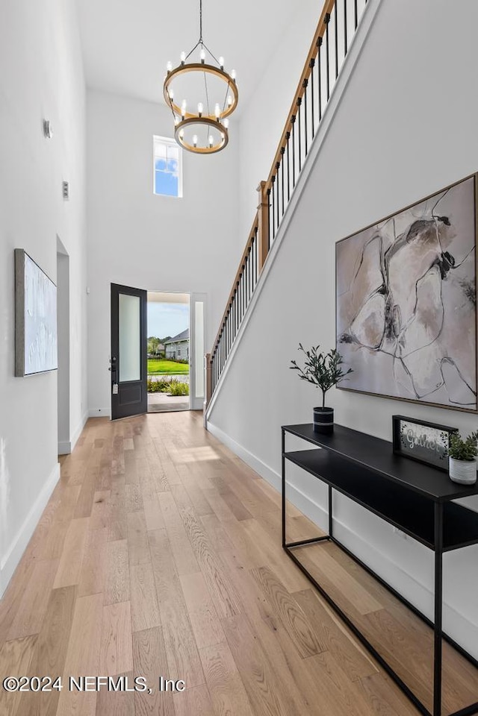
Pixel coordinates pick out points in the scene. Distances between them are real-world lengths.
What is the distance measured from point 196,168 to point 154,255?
6.73 feet

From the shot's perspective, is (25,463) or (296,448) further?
(296,448)

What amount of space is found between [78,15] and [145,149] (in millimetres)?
2150

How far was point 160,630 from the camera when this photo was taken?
1.75 m

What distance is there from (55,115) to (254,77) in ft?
14.7

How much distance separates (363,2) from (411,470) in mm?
3254

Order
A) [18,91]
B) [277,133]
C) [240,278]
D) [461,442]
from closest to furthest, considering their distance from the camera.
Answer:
[461,442], [18,91], [240,278], [277,133]

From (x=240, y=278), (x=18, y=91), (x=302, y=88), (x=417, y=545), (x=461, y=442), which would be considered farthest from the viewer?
(x=240, y=278)

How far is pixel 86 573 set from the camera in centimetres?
219

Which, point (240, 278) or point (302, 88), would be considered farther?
point (240, 278)

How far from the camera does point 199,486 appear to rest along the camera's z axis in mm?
3510

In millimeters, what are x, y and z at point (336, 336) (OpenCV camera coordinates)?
(637, -139, 2492)

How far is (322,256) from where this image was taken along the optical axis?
8.80ft

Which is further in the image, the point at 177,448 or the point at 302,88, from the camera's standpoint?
the point at 177,448

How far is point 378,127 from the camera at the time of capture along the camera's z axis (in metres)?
2.10

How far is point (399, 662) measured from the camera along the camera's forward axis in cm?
155

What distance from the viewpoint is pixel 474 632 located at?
5.03ft

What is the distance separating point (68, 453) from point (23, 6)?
4104 millimetres

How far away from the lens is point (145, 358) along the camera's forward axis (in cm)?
730

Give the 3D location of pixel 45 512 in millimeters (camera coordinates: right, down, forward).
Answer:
(-1510, 1202, 2973)

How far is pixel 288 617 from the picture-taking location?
5.99 ft

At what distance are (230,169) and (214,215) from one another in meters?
1.06

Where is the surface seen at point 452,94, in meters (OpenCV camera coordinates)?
(0.92, -1.13, 1.64)
